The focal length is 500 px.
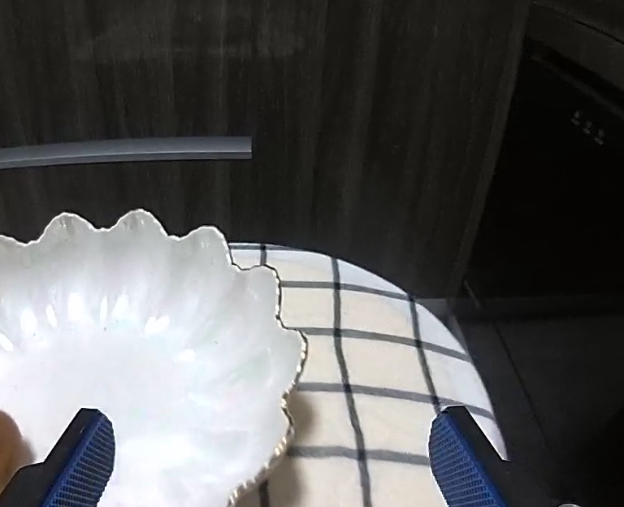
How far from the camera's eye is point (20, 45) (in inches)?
24.43

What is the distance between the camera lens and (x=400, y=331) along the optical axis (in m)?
0.39

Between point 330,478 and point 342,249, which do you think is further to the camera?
point 342,249

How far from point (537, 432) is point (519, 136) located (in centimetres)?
44.7

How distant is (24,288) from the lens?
34.4 centimetres

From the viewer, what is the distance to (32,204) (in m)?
0.79

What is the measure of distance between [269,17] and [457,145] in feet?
1.21

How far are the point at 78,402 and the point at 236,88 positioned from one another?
1.780 ft

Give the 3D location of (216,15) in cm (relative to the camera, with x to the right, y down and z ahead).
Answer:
(-13.0, -34.0, 64.8)

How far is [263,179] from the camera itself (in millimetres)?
816

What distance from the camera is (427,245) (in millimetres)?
933

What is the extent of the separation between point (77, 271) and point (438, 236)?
0.70 metres

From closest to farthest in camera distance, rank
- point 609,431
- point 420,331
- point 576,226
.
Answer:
point 420,331, point 609,431, point 576,226

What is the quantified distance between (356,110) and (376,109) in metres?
0.03

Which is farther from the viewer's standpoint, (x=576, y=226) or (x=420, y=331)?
(x=576, y=226)

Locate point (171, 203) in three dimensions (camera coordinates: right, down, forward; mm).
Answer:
(-236, -86, 823)

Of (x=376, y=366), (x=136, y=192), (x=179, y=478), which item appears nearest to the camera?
(x=179, y=478)

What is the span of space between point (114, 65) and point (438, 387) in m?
0.63

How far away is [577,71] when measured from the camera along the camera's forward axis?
1.789ft

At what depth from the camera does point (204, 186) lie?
811 mm

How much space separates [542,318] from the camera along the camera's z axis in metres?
0.68

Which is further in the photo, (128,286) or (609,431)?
(609,431)

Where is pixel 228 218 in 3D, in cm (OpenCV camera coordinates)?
(-14.3, -6.0, 85.4)
